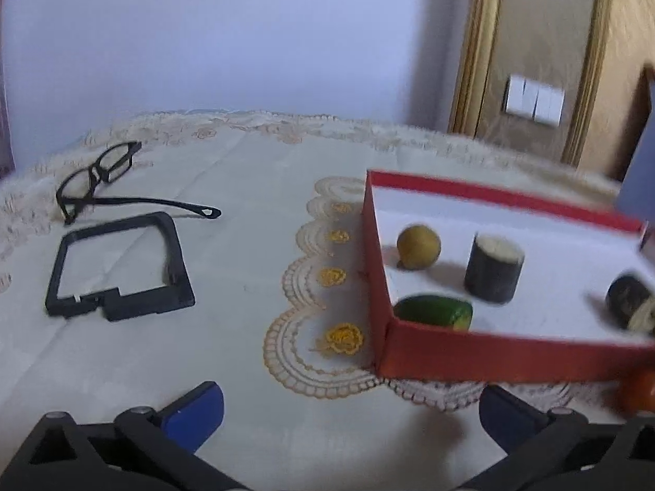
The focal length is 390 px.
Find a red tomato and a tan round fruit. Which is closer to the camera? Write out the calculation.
Red tomato: pixel (640, 389), depth ~ 15.4 cm
Tan round fruit: pixel (418, 247), depth ~ 23.0 cm
Depths: 15.4 < 23.0
Closer to the camera: red tomato
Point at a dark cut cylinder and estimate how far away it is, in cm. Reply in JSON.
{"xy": [494, 267], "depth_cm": 20.9}
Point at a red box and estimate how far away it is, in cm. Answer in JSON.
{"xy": [494, 355], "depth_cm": 15.9}
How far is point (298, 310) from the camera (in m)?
0.204
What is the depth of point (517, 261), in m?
0.207
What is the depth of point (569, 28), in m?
0.679
